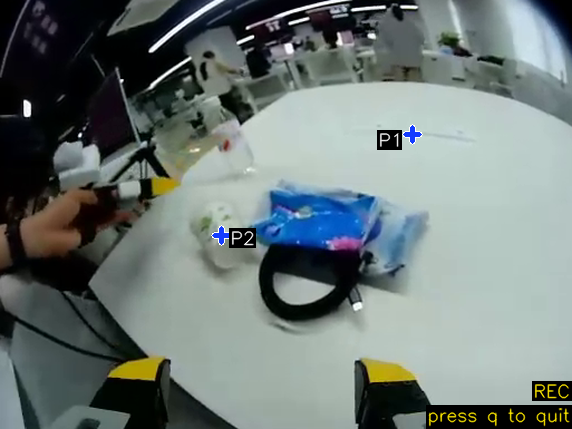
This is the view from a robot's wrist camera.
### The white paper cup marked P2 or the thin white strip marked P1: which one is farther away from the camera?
the thin white strip

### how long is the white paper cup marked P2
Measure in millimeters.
91 millimeters

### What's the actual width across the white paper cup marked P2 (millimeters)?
57 millimeters

